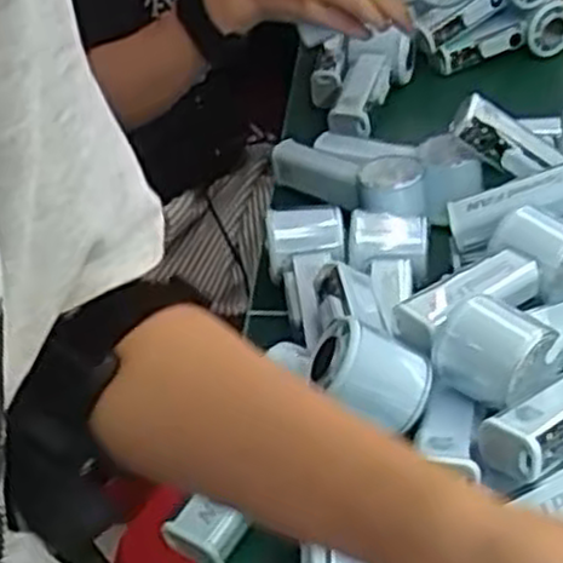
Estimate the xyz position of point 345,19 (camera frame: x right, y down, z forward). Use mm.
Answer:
(52, -197, 720)

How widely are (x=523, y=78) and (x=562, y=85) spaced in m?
0.044

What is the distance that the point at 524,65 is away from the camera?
3.160 ft

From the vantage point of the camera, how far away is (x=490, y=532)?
0.263m

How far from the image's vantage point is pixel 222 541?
0.500 metres

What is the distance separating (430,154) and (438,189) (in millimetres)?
29

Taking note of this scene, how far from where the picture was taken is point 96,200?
1.059 ft

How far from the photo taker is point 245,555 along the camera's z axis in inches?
19.75

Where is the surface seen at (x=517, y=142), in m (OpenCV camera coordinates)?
(0.190, -0.110, 0.719)

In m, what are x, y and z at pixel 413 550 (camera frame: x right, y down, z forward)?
(0.043, 0.087, 0.279)

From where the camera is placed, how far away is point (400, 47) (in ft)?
3.023

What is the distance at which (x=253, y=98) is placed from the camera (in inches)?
43.88

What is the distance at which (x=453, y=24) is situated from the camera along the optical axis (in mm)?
918

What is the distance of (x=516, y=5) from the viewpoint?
0.935 meters
